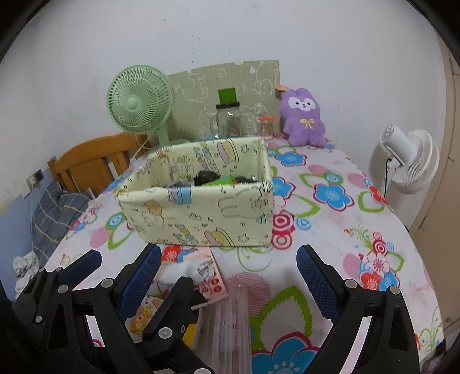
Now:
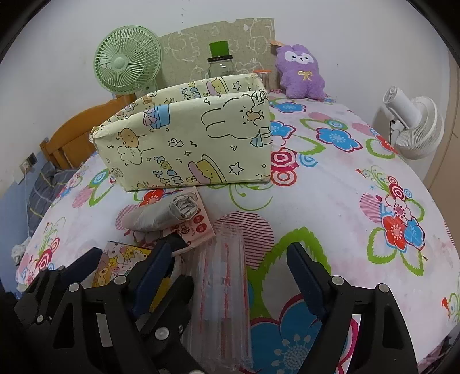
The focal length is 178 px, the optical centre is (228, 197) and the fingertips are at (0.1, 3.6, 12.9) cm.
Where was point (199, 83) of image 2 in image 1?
[211, 144]
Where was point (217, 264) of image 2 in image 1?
[229, 315]
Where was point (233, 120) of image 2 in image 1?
[244, 205]
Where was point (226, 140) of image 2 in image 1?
[237, 219]
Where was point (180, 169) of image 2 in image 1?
[197, 235]
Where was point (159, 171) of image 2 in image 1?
[178, 234]
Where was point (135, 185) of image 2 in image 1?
[155, 240]
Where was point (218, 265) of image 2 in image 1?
[230, 315]
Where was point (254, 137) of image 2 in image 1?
[259, 216]
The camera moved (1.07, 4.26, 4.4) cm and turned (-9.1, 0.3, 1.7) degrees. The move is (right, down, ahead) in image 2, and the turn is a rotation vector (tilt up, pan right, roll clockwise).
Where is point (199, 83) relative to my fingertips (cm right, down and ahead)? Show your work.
In image 1: (211, 144)
Lens distortion: too large to triangulate
Depth ≈ 23.7 cm
Right of the camera ≈ -4.6 cm
Down from the camera ≈ -18.0 cm
Offset = (right, down, depth) - fingertips = (-4.6, -18.0, 23.7) - (0.1, 3.6, 12.9) = (-4.7, -21.6, 10.8) cm
Would closing now pinch that exact spot? no
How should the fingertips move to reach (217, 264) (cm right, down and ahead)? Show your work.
In image 1: (229, 315)
Lens distortion: too large to triangulate
Depth ≈ 11.3 cm
Right of the camera ≈ -0.8 cm
Down from the camera ≈ 4.5 cm
Offset = (right, down, depth) - fingertips = (-0.8, 4.5, 11.3) - (0.1, 3.6, 12.9) = (-0.9, 0.9, -1.6) cm
Would closing now pinch that exact spot? yes
